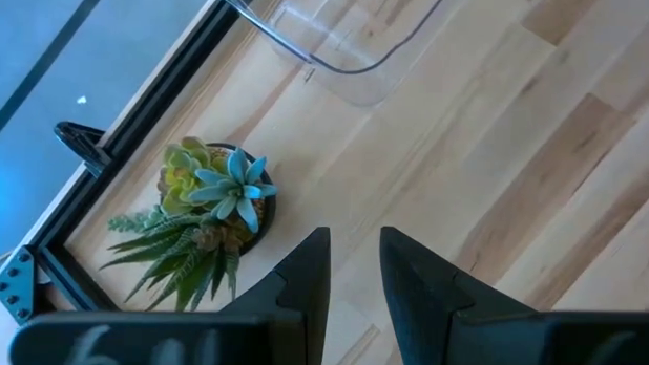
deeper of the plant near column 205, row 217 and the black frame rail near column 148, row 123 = black frame rail
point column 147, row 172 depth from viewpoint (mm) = 371
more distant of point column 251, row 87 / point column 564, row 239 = point column 251, row 87
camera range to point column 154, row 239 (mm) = 247
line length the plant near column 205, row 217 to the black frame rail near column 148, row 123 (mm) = 190
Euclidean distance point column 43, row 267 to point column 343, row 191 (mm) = 331
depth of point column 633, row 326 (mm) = 35
